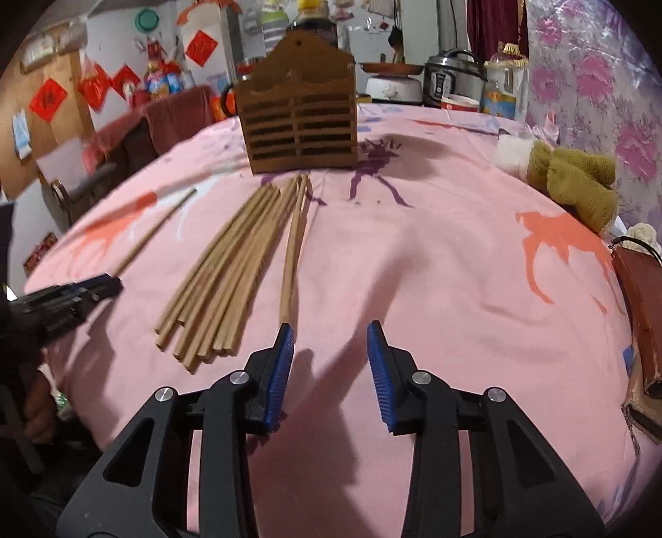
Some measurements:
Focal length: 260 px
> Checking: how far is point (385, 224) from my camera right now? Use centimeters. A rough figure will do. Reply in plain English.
From the viewpoint of this photo, point (385, 224) is 21 centimeters away.
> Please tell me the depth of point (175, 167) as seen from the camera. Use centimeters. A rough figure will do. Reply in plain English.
The camera sees point (175, 167) at a depth of 42 centimeters.
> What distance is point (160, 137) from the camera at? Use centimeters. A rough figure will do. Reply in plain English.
Seen from the camera, point (160, 137) lies at a depth of 131 centimeters.
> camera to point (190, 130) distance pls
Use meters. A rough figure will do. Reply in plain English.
Along the camera's viewing axis, point (190, 130) is 1.58 meters out.
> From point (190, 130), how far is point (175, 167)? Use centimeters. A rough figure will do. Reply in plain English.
A string stretched from point (190, 130) to point (175, 167) would measure 164 centimeters.
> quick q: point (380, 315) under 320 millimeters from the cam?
yes
